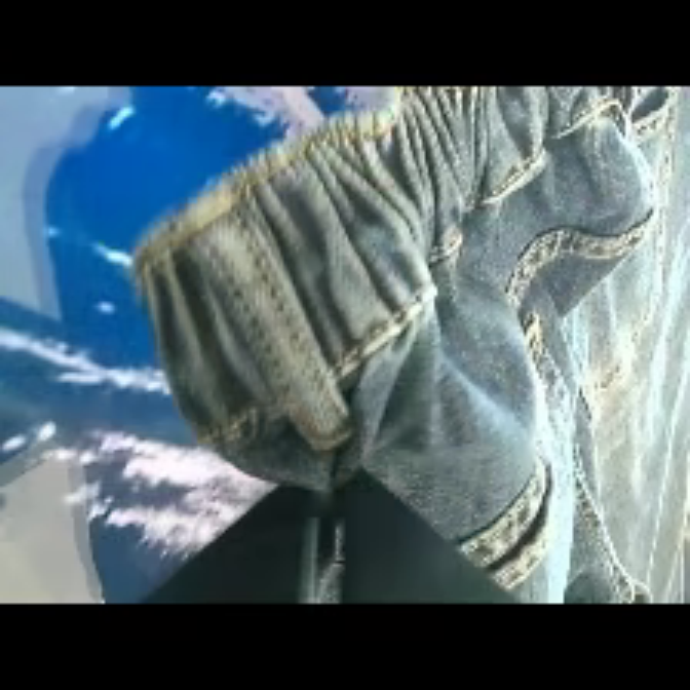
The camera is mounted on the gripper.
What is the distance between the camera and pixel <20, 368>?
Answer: 17.4 centimetres
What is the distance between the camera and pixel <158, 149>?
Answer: 18.6 centimetres
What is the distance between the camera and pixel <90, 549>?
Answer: 20.4 centimetres
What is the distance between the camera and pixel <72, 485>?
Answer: 19.4 centimetres
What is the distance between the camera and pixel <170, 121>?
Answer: 18.6 centimetres
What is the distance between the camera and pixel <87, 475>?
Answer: 19.6 centimetres
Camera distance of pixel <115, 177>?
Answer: 17.9 centimetres
